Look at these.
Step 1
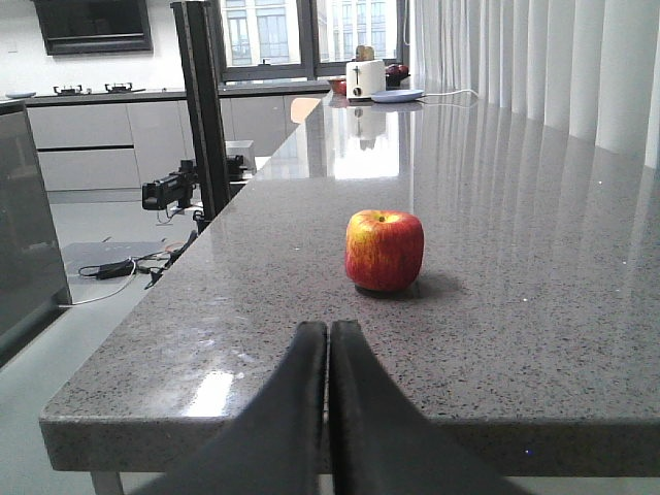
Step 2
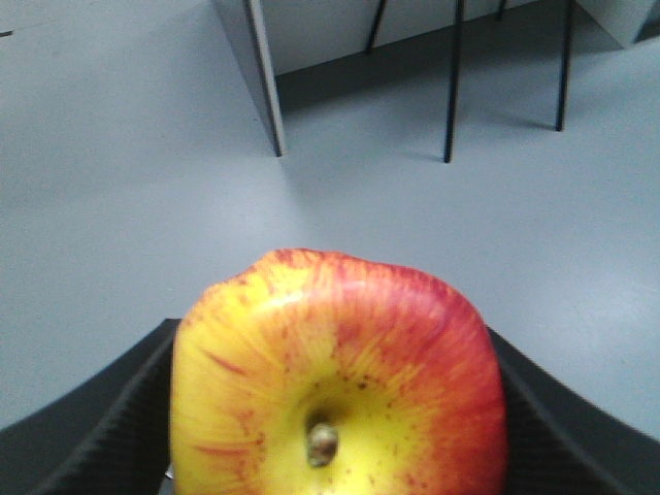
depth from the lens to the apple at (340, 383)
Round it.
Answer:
Estimated at 0.09 meters.
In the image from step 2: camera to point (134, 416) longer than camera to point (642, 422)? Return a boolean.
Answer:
False
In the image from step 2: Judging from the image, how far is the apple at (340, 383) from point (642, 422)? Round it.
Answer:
Best guess: 1.25 meters.
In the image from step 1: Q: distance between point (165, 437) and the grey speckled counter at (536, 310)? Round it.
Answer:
Close to 0.28 meters.
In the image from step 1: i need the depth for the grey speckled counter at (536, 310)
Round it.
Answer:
Looks like 0.39 meters.
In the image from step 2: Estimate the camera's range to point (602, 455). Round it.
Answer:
Close to 0.07 meters.
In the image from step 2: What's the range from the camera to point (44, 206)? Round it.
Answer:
That's 1.44 meters.
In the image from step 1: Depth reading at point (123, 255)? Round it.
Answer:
3.13 meters, roughly.
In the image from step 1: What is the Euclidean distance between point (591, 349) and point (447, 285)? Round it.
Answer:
About 0.13 meters.
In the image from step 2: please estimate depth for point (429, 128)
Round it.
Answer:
Looks like 1.54 meters.
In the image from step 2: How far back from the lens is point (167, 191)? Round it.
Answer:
Around 1.44 meters.
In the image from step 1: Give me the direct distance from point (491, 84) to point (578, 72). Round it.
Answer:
~0.75 meters
